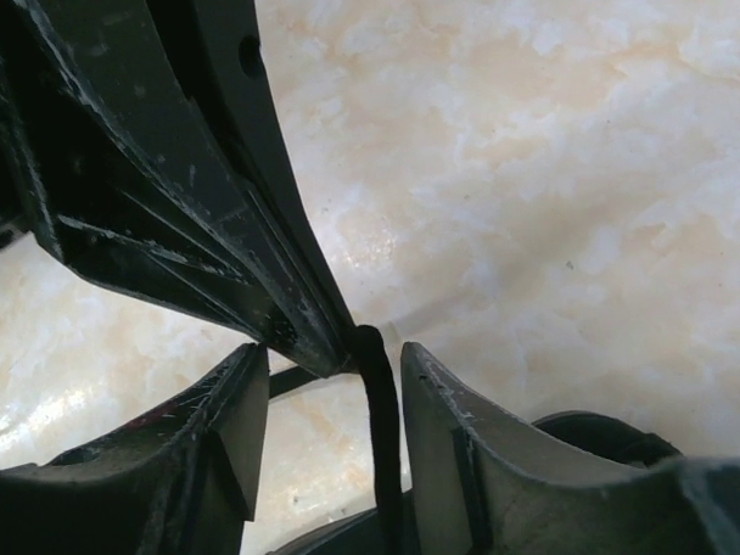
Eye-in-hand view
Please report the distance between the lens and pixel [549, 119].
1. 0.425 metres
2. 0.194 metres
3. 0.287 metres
3
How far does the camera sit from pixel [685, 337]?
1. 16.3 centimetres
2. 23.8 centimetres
2
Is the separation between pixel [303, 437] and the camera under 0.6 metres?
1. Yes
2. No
1
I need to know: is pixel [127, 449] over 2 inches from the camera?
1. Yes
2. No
1
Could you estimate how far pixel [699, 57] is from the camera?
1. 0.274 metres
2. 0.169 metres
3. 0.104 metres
1
